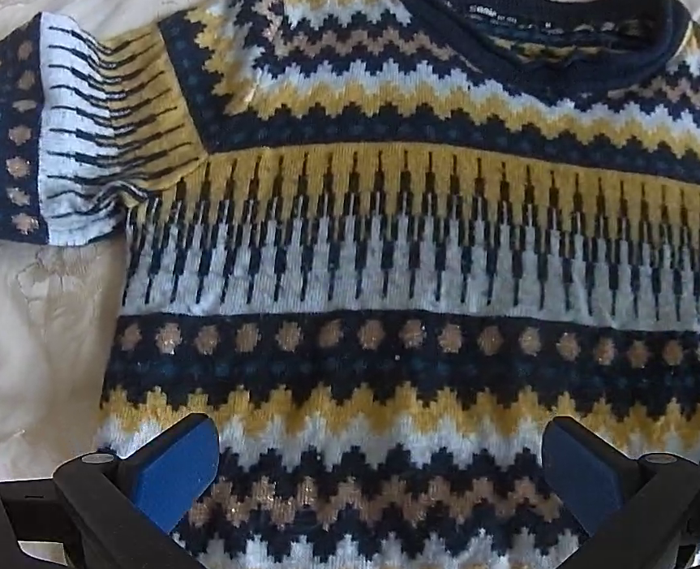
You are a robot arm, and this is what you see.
What distance separates the spot at x=105, y=85 from the spot at x=495, y=312?
A. 7.8 centimetres B. 13.4 centimetres C. 23.0 centimetres
C. 23.0 centimetres
Tell me which of the spot at x=258, y=539 and the spot at x=495, y=312 is more distant from the lens.
A. the spot at x=258, y=539 B. the spot at x=495, y=312
B. the spot at x=495, y=312
The spot at x=105, y=85 — depth?
A. 15.7 centimetres B. 29.3 centimetres
B. 29.3 centimetres
Between the spot at x=336, y=180 and the spot at x=555, y=376, what's the distance?
A. 53.4 centimetres B. 26.5 centimetres C. 13.1 centimetres D. 6.5 centimetres
C. 13.1 centimetres
Depth to the spot at x=336, y=180, please.
A. 57.4 centimetres B. 27.7 centimetres C. 246.6 centimetres D. 118.9 centimetres
B. 27.7 centimetres
